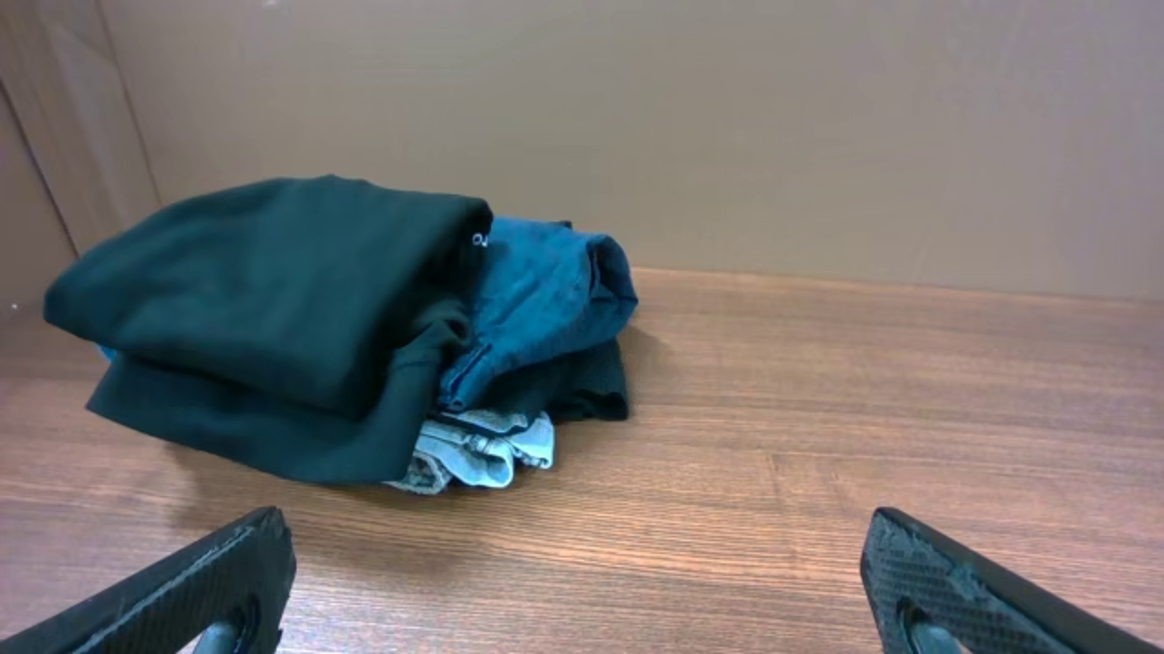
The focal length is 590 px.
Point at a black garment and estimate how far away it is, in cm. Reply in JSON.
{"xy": [273, 298], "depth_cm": 30.8}
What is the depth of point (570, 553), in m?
0.30
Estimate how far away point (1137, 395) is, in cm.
43.7
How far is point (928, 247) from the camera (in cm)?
57.8
